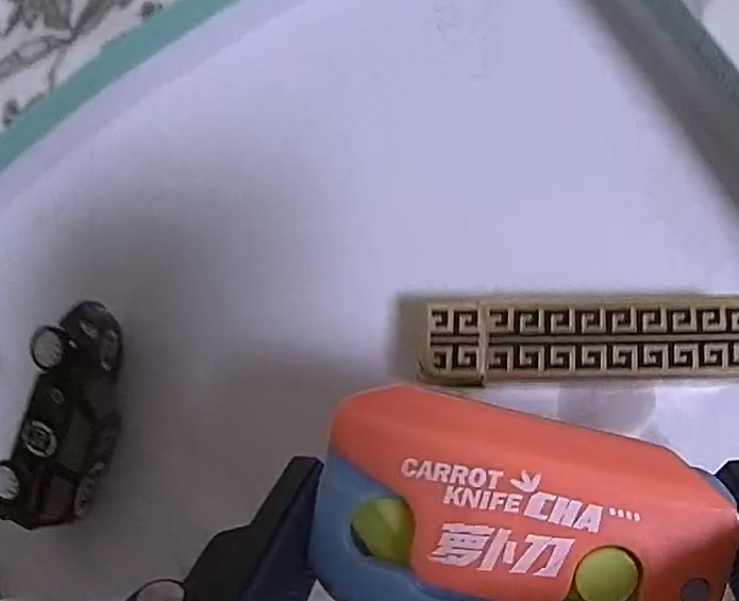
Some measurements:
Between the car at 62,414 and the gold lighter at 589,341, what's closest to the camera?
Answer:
The closer one is the gold lighter.
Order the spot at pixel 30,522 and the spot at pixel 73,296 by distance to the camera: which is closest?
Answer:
The spot at pixel 30,522 is closest.
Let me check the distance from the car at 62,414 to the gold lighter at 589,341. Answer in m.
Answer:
Roughly 0.146 meters in a straight line.
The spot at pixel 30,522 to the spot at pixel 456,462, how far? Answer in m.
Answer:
About 0.147 meters apart.
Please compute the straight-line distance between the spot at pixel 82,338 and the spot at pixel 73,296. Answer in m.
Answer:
Roughly 0.047 meters in a straight line.
